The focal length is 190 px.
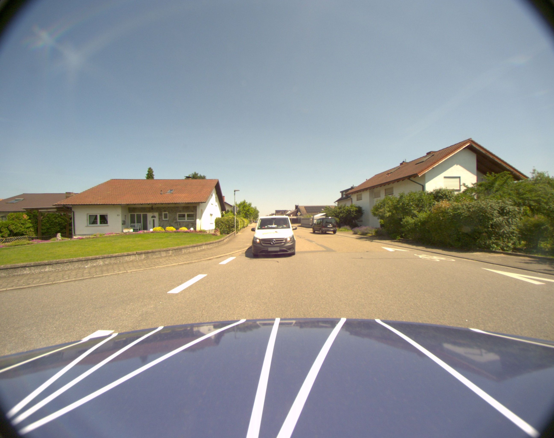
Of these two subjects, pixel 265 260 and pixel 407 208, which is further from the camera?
pixel 407 208

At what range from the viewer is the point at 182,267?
741 cm

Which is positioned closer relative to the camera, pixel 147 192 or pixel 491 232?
pixel 491 232

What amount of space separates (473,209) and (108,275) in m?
14.9

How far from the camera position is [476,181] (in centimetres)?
1820

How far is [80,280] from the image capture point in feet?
19.3

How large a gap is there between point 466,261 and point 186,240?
678 inches

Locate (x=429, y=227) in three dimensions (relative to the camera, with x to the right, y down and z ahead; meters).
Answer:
(8.45, 0.36, 10.86)

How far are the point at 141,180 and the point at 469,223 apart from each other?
111 feet

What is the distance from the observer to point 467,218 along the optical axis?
28.8 ft

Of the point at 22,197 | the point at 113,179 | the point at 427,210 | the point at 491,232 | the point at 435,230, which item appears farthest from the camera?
the point at 22,197

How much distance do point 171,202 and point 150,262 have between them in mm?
14693

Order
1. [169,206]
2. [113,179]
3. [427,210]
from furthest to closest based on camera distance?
[113,179] > [169,206] > [427,210]

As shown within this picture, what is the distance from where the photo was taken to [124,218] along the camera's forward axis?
2135 cm

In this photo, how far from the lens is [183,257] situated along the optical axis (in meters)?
9.15

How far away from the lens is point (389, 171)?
2665 cm

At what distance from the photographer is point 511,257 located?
24.7 feet

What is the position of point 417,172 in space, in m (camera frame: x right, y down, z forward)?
(12.52, -4.35, 17.42)

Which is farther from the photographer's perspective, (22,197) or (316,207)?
(316,207)

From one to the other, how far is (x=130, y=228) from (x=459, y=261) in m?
26.8

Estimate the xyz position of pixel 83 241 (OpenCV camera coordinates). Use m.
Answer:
(-15.37, 1.63, 15.34)

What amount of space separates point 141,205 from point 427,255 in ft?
79.5

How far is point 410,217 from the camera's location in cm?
1352
